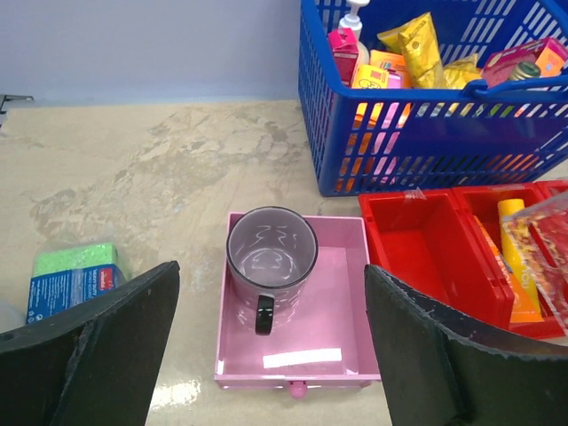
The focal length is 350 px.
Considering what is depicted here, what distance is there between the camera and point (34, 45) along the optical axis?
486mm

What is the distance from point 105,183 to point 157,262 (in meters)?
0.144

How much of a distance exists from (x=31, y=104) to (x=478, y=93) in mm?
615

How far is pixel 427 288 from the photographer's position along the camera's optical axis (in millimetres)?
426

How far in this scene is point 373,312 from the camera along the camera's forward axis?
13.3cm

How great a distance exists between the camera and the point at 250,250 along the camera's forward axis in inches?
15.47

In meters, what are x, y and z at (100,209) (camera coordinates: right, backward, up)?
(-0.242, -0.440, 0.009)

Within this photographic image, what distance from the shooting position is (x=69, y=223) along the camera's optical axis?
1.391 ft

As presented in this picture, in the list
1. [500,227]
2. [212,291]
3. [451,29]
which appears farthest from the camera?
[451,29]

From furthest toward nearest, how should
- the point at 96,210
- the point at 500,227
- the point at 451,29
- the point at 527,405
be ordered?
1. the point at 451,29
2. the point at 500,227
3. the point at 96,210
4. the point at 527,405

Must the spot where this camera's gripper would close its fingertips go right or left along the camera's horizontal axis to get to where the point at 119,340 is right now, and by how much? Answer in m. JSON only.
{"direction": "left", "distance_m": 0.038}

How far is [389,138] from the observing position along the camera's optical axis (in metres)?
0.380

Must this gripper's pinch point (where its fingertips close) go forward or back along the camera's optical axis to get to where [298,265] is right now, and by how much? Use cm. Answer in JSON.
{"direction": "forward", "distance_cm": 23.6}

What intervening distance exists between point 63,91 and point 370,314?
61.5 centimetres

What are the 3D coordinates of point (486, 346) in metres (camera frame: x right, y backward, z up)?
(0.038, -0.066, -0.025)

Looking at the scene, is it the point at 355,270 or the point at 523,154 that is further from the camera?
the point at 523,154

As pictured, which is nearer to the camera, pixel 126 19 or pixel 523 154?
pixel 523 154

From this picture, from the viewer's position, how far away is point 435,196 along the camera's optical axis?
411 mm

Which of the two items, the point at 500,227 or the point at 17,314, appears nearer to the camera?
the point at 17,314

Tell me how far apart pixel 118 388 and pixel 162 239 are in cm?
35.1

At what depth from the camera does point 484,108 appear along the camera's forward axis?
35.5cm

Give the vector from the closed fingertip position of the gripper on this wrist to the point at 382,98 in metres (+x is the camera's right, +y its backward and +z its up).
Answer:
(0.092, -0.163, 0.130)

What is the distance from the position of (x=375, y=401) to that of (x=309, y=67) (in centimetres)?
40.4

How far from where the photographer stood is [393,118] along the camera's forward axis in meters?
0.350

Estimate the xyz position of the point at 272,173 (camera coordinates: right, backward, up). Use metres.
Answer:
(-0.026, -0.502, 0.061)

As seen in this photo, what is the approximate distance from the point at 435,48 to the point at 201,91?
0.366 m

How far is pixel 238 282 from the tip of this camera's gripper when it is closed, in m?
0.193
